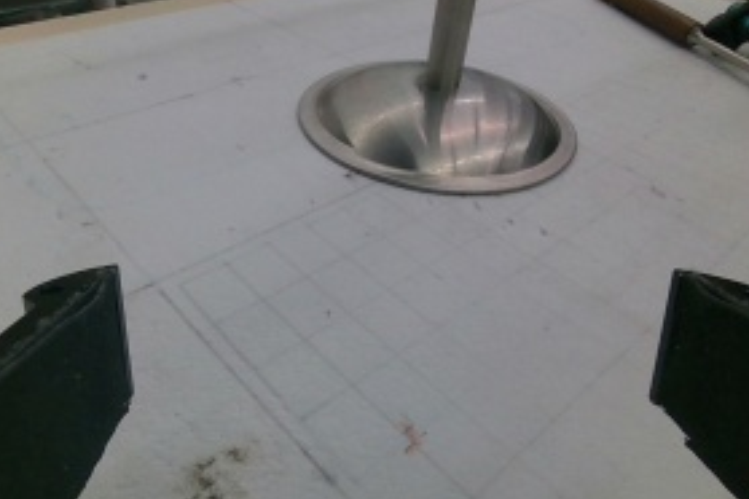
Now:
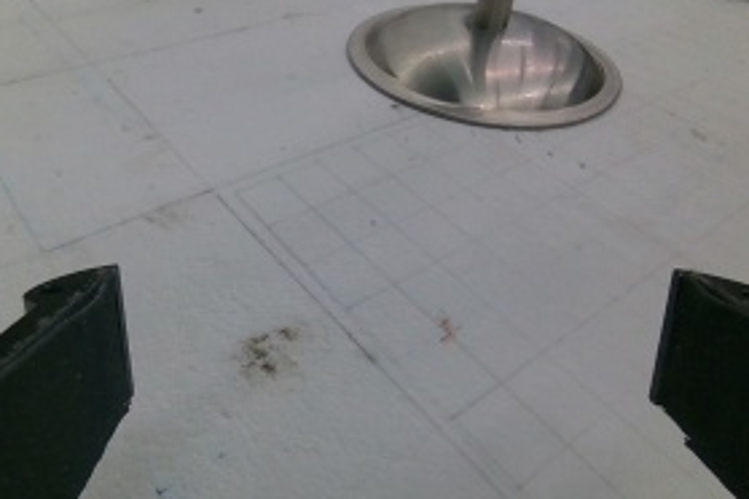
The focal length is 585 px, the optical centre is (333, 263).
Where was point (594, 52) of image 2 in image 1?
[547, 106]
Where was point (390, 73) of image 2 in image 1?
[343, 140]
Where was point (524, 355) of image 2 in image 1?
[495, 462]
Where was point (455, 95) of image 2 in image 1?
[410, 161]
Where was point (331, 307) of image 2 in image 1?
[284, 418]
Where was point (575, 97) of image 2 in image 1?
[531, 157]
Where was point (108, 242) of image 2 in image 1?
hidden
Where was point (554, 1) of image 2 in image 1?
[505, 53]
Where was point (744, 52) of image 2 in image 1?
[693, 100]
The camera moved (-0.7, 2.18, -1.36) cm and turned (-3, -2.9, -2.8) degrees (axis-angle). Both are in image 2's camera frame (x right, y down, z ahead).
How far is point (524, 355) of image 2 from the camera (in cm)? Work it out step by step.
Same point in image 1: (495, 462)
Lens distortion: small
Corrected for the turn = (495, 462) rotated by (3, 2.9, 2.8) degrees = (515, 439)
Shift in y = 439 − 355 = 84 px
Pixels from centre = 439 − 263 = 176 px
Depth = (focal length × move down − pixels from centre × move ahead) ÷ shift = (585 × 2.18 − 176 × (-1.36)) ÷ 84 = (1275.3 − (-239.36)) ÷ 84 = 1514.66 ÷ 84 = 18.0 cm
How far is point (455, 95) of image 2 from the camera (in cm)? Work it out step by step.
Same point in image 1: (410, 161)
Lens distortion: small
Corrected for the turn = (410, 161) rotated by (3, 2.9, 2.8) degrees = (447, 133)
Shift in y = 133 − 95 = 38 px
Pixels from centre = 133 − 263 = -130 px
Depth = (focal length × move down − pixels from centre × move ahead) ÷ shift = (585 × 2.18 − (-130) × (-1.36)) ÷ 38 = (1275.3 − 176.8) ÷ 38 = 1098.5 ÷ 38 = 28.9 cm
